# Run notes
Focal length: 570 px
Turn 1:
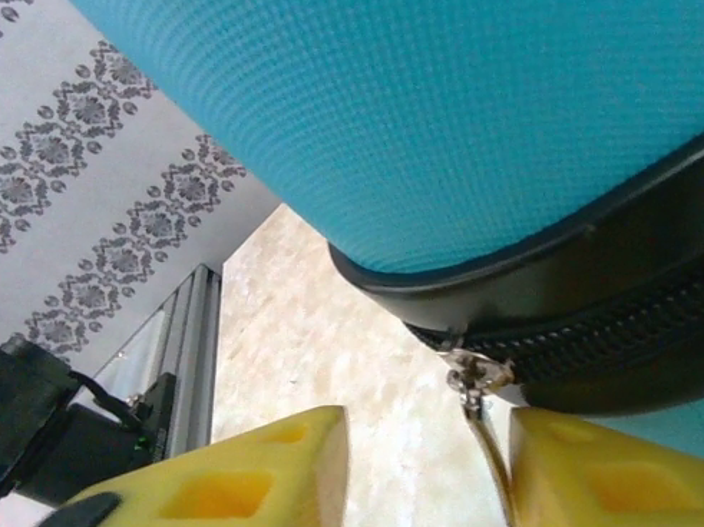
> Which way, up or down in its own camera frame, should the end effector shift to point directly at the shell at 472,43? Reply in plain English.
Move up in the image.
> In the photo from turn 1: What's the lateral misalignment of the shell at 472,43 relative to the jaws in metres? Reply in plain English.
0.003 metres right to line up with the shell at 472,43.
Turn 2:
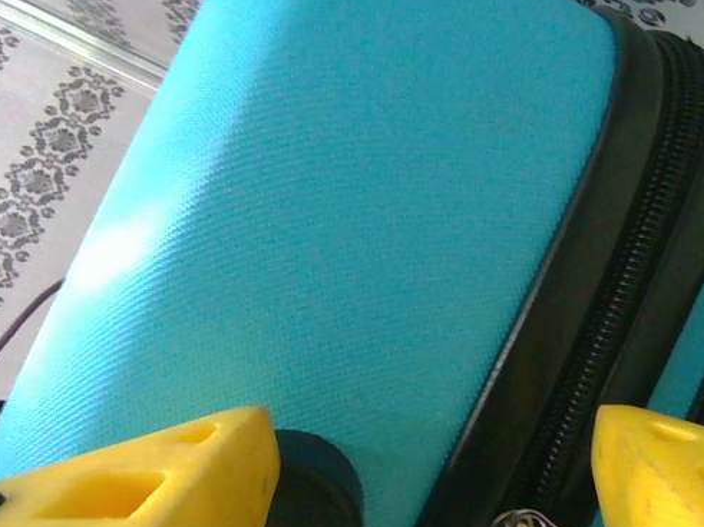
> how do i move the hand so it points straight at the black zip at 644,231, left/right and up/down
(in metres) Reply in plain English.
Go 0.043 metres right and 0.021 metres up.
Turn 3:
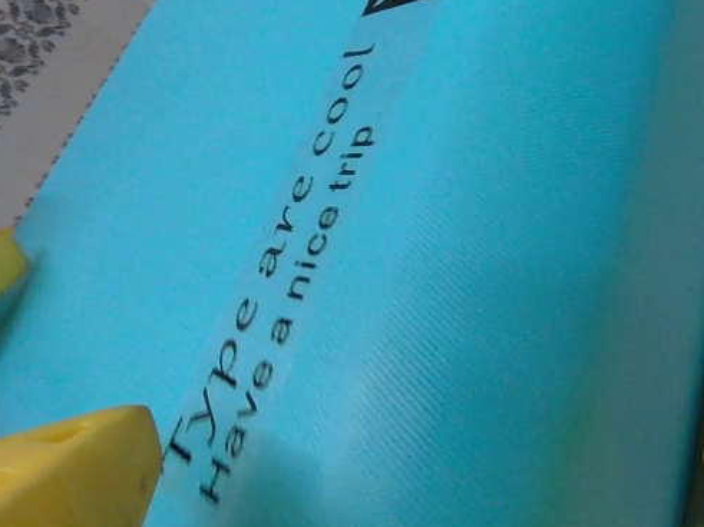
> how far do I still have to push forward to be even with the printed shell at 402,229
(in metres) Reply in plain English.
0.026 metres from the fingertips.
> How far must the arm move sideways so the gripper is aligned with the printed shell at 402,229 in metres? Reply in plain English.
0.006 metres left to line up with the printed shell at 402,229.
